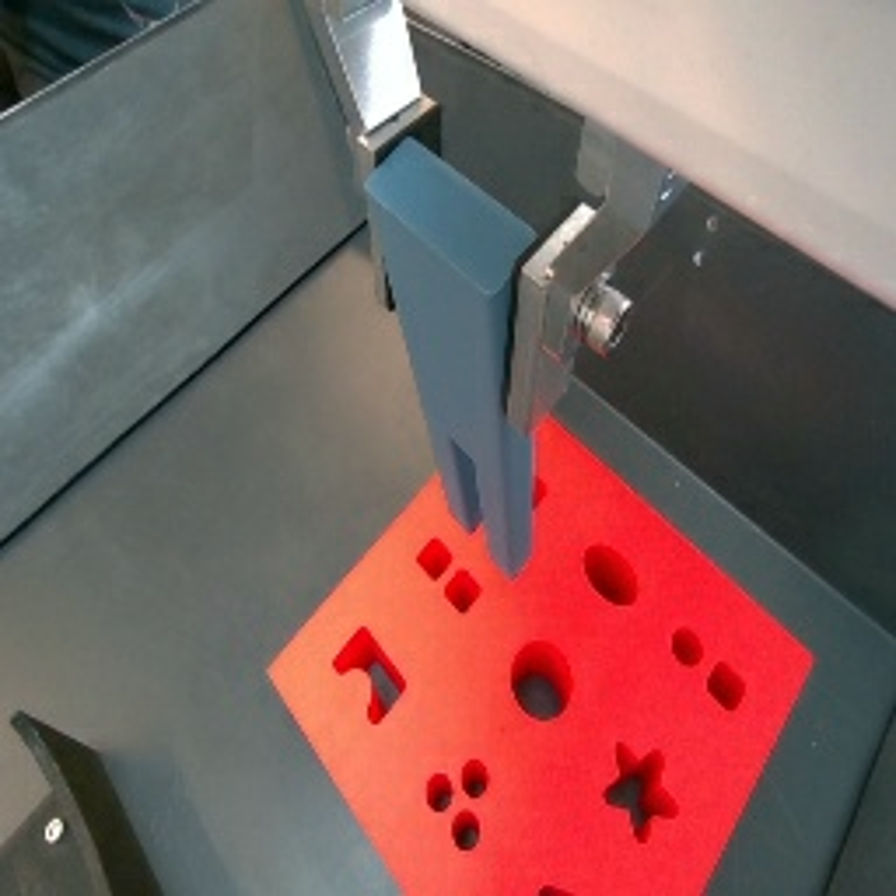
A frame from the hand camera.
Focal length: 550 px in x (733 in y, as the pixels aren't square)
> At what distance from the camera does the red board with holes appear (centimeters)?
about 30.3 centimeters
